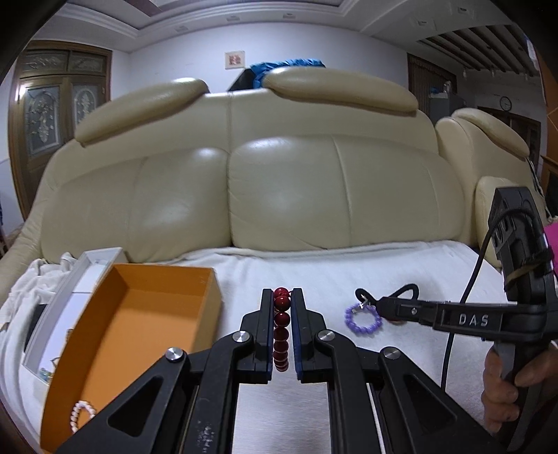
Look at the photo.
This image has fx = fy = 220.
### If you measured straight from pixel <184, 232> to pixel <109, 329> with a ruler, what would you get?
about 9.9 inches

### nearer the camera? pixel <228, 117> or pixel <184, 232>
pixel <184, 232>

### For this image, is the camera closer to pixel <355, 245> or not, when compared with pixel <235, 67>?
yes

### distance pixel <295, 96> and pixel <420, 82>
about 171.8 inches

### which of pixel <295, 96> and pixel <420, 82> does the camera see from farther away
pixel <420, 82>

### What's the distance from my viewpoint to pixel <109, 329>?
about 9.4 inches

